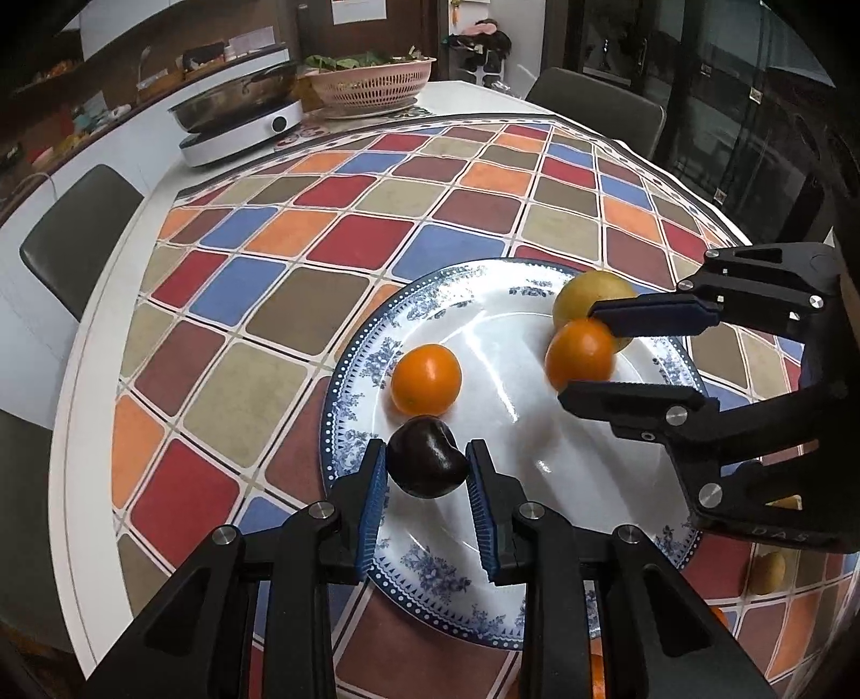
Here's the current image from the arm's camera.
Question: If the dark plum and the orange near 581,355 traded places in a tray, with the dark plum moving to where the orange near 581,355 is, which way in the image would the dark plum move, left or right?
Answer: right

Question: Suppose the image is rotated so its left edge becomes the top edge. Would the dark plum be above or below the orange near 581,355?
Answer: above

